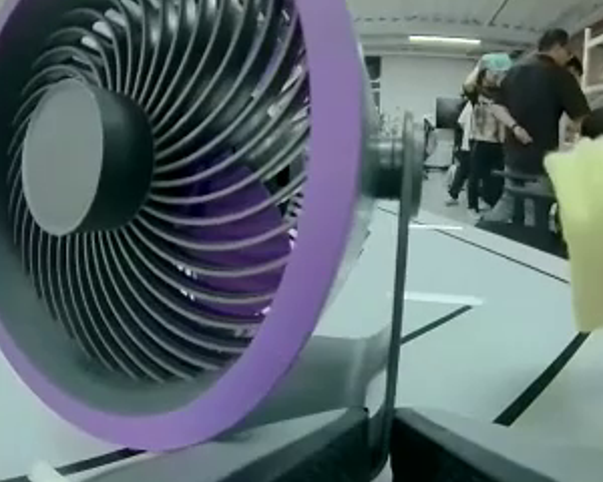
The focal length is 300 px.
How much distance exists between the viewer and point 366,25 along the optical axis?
4.056 meters

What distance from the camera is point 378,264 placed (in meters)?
0.279

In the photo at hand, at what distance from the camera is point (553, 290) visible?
0.639 feet

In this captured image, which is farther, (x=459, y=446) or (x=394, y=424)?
(x=394, y=424)

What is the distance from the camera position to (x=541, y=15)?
288.7cm

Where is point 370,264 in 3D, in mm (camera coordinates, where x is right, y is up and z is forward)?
(65, -22, 280)

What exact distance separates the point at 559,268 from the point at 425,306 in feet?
0.543

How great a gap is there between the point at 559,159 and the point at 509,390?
0.118 metres

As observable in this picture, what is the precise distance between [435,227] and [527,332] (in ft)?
0.757

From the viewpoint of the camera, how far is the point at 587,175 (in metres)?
0.062

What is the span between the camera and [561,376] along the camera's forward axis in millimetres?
116

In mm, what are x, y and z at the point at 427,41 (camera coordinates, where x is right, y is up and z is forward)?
(1711, 3036, 3815)

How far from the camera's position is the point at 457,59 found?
3.763 meters

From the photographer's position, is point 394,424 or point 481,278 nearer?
point 394,424

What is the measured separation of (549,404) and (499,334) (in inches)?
2.41

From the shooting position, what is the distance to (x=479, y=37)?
3538mm

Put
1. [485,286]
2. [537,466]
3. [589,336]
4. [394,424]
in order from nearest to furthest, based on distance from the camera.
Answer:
1. [537,466]
2. [394,424]
3. [589,336]
4. [485,286]

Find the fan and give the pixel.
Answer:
(149, 155)
